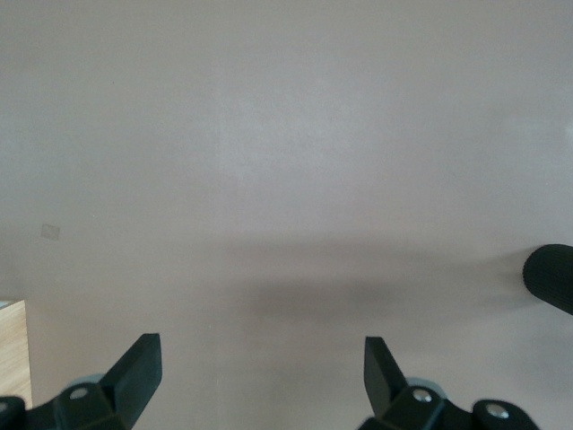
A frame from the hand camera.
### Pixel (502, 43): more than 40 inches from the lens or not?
no

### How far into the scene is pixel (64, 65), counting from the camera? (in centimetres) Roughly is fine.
roughly 54 centimetres

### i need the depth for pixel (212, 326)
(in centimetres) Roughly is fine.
roughly 57 centimetres

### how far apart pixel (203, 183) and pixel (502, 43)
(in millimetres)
roughly 503 millimetres

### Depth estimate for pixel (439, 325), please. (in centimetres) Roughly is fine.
roughly 56 centimetres

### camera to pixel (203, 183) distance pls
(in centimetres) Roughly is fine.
roughly 55 centimetres

